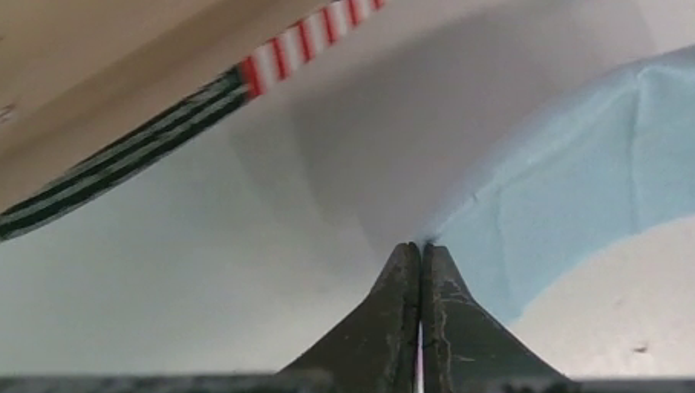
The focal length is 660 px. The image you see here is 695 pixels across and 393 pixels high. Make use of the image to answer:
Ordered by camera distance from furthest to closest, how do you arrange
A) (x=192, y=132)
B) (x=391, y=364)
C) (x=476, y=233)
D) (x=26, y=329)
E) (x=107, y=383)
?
(x=26, y=329) > (x=192, y=132) > (x=476, y=233) > (x=391, y=364) > (x=107, y=383)

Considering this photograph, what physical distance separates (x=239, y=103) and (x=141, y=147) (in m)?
0.027

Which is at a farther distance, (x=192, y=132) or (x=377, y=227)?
(x=377, y=227)

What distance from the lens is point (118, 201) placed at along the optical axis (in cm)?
22.6

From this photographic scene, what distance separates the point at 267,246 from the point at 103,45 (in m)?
0.085

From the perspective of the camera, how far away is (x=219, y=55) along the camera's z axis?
7.61 inches

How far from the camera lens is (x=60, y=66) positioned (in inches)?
8.92

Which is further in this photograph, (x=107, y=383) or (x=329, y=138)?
(x=329, y=138)

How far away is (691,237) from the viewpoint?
0.768 feet

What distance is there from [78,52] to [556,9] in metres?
0.166

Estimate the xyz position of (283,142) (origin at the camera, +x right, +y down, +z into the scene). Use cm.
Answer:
(-2.1, -1.8, 22.9)

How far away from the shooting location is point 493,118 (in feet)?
0.765

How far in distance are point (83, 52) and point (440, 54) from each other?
4.69 inches

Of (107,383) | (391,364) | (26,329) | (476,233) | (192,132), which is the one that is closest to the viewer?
(107,383)

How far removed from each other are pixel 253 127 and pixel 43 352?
97 millimetres

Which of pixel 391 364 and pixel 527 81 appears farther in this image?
pixel 527 81

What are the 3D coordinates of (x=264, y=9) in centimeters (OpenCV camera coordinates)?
(-2.5, -5.8, 20.8)

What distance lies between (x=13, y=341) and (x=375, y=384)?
0.183 metres

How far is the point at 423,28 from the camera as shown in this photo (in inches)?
9.20

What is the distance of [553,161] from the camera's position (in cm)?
15.7

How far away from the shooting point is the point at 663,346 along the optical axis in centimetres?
23.1

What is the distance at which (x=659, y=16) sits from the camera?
238 mm

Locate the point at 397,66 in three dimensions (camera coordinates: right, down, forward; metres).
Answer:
(0.018, -0.046, 0.232)
